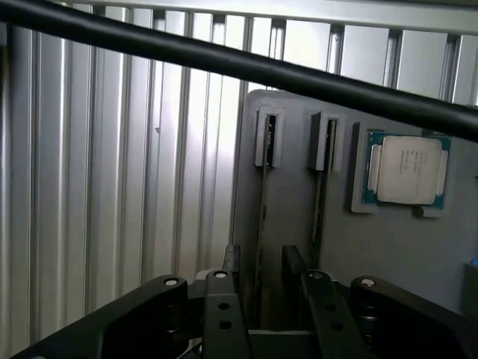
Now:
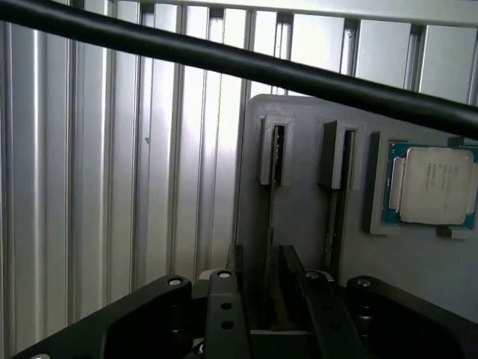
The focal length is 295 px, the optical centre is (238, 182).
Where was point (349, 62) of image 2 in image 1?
[335, 62]
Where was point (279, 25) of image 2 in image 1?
[274, 29]
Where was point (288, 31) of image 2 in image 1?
[282, 34]
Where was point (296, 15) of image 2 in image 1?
[288, 21]
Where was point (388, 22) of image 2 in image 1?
[368, 27]
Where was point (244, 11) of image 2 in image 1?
[243, 17]
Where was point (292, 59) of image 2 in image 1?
[285, 59]
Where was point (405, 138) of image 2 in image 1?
[382, 128]
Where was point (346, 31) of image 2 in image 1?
[333, 35]
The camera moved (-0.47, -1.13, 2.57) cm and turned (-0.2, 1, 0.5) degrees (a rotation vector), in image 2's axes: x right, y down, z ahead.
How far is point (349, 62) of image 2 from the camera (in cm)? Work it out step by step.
In image 1: (335, 62)
Lens distortion: small
Corrected for the turn = (335, 62) rotated by (0.2, -1, -0.5) degrees = (328, 61)
Shift in x = 328 - 349 = -21 px
Pixels from centre = 328 - 238 = 90 px
Depth = (focal length * move right - pixels from centre * move ahead) / shift = (295 * (-0.47) - 90 * 2.57) / (-21) = (-138.65 - 231.3) / (-21) = -369.95 / (-21) = 17.6 cm
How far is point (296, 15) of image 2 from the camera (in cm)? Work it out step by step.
In image 1: (288, 21)
Lens distortion: small
Corrected for the turn = (288, 21) rotated by (0.2, -1, -0.5) degrees = (281, 20)
Shift in x = 281 - 296 = -15 px
Pixels from centre = 281 - 238 = 43 px
Depth = (focal length * move right - pixels from centre * move ahead) / shift = (295 * (-0.47) - 43 * 2.57) / (-15) = (-138.65 - 110.51) / (-15) = -249.16 / (-15) = 16.6 cm
